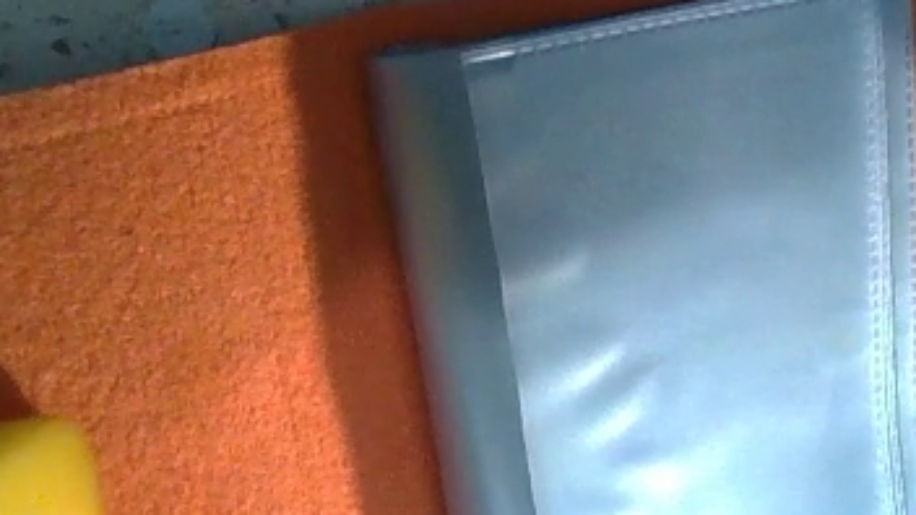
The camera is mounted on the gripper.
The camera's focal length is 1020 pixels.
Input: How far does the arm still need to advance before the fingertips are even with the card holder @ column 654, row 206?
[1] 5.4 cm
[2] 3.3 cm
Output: 2
